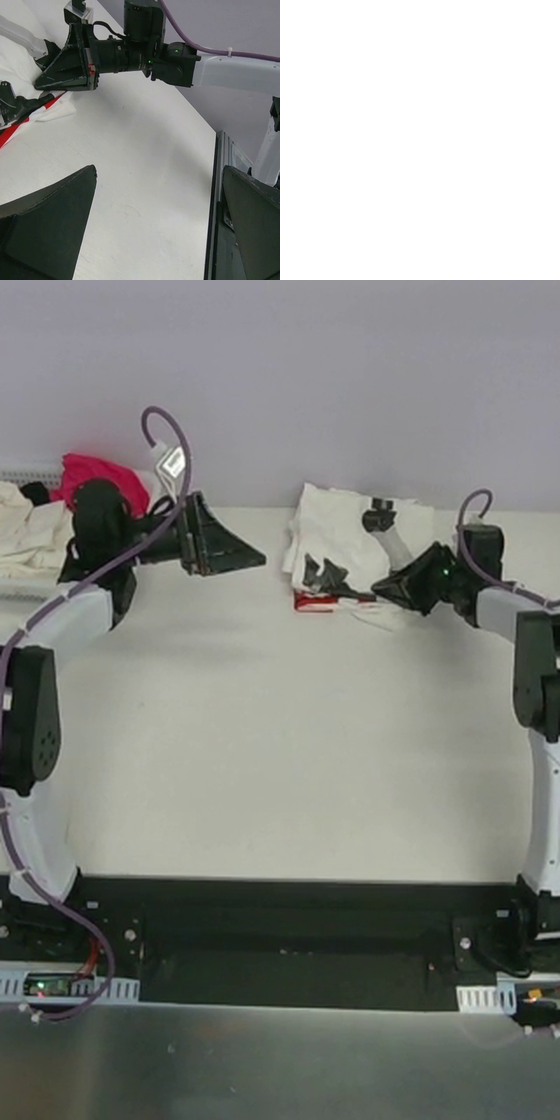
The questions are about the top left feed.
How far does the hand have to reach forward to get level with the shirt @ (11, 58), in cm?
22.3 centimetres
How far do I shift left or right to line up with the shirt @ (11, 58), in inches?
8.6 inches to the left
